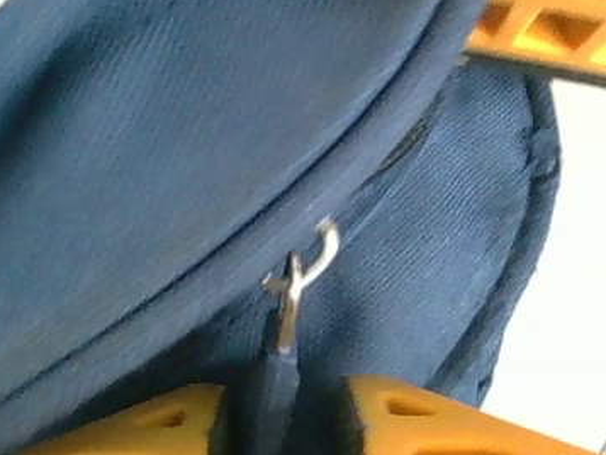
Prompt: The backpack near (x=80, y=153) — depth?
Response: Estimated at 7cm.

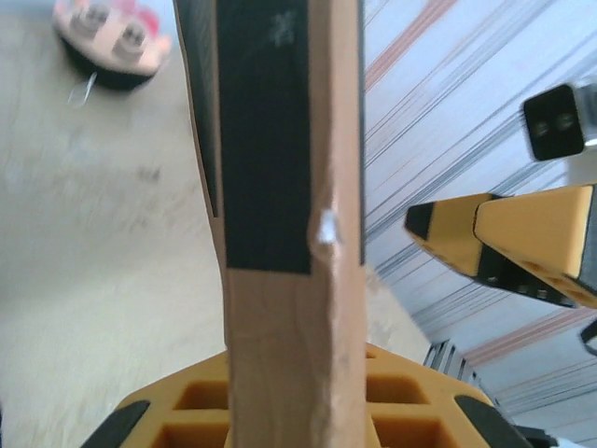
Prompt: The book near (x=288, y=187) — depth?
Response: Estimated at 5cm.

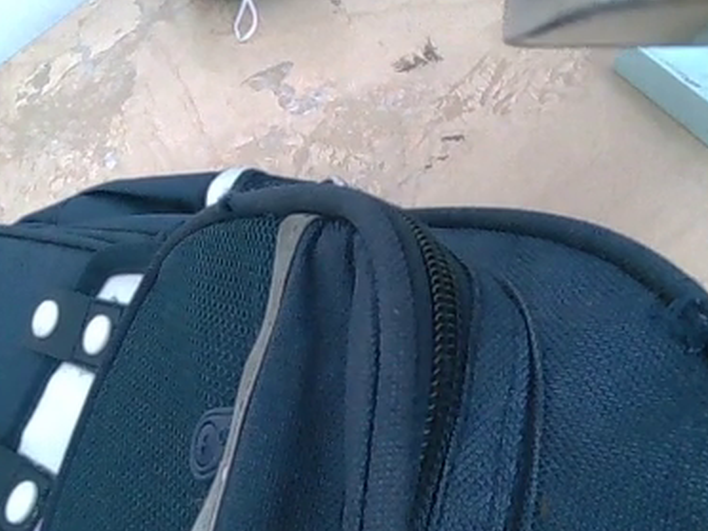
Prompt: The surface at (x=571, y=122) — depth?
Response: Estimated at 42cm.

